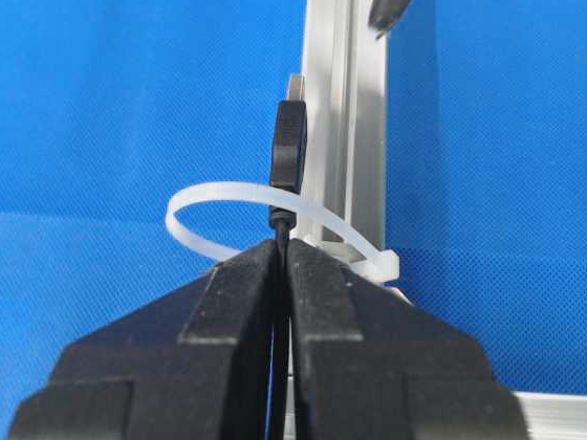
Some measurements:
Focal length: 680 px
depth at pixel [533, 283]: 22.7 centimeters.
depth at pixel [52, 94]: 27.1 centimeters.
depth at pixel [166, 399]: 7.1 centimeters.
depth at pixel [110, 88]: 27.1 centimeters.
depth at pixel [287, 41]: 27.8 centimeters.
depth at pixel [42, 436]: 6.6 centimeters.
